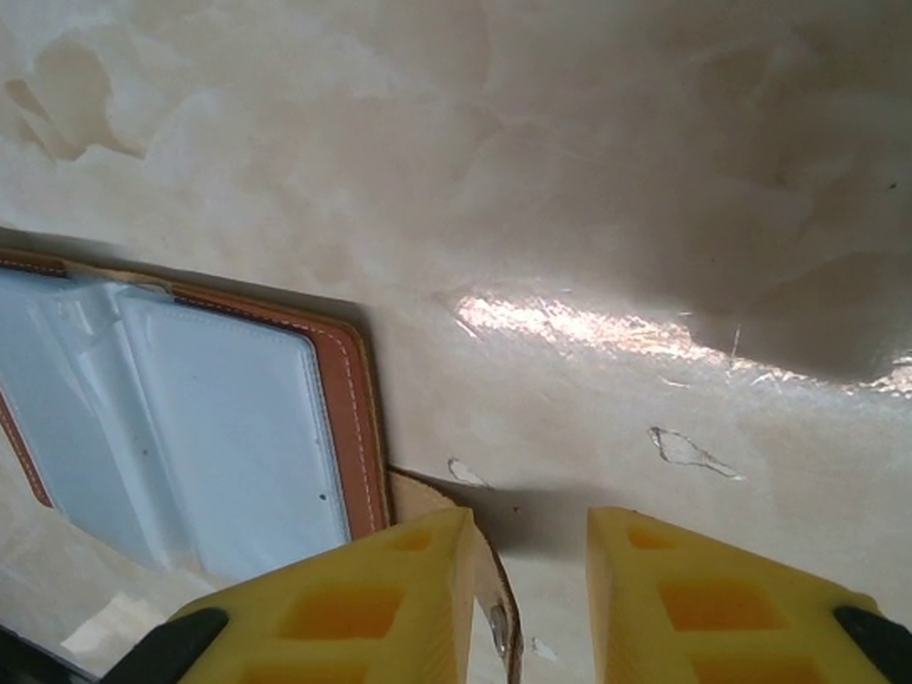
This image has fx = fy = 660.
<question>Distance from the end of the fingers to the wallet, please.</question>
<answer>118 millimeters</answer>
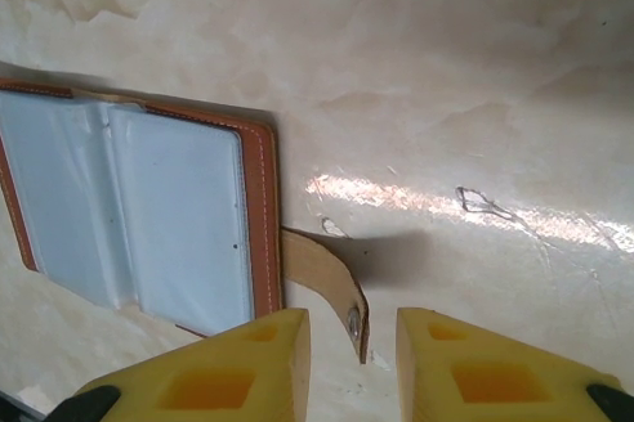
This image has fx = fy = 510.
<question>Distance from the end of the fingers to the strap seen at (312, 266), please.</question>
<answer>91 millimeters</answer>
